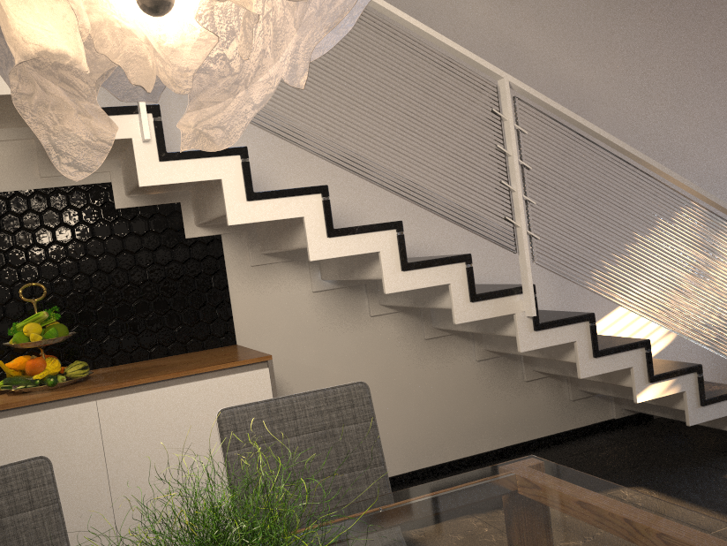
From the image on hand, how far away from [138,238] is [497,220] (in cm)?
162

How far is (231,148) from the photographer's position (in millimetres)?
2845

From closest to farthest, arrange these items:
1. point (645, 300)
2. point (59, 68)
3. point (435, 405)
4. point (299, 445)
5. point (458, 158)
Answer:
point (59, 68)
point (299, 445)
point (458, 158)
point (645, 300)
point (435, 405)

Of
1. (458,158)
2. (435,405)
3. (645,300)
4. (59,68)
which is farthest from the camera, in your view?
(435,405)

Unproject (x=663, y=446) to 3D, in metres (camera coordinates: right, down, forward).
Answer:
(1.60, 0.93, 4.17)

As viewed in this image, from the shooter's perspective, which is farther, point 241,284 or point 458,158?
point 241,284

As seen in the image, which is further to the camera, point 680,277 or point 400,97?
point 680,277

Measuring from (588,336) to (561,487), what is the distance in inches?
73.5

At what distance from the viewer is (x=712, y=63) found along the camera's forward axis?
16.3 ft

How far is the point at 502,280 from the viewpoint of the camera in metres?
4.35

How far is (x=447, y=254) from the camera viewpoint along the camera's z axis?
422 centimetres

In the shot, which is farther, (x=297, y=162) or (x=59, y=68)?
(x=297, y=162)

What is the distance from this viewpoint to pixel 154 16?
3.73ft

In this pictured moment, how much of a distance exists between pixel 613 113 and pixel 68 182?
3.08 metres

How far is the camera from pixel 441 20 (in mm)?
4219

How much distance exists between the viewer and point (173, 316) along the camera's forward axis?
3.63 meters

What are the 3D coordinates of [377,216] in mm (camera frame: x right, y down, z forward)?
(70, -294, 4059)

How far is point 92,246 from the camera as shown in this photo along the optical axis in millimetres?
3493

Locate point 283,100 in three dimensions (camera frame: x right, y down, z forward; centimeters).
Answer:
(-29, -63, 288)

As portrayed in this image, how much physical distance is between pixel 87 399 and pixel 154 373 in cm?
28

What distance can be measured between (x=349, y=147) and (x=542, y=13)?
82.0 inches

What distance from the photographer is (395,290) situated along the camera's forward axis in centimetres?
311

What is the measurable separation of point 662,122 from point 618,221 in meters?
1.65
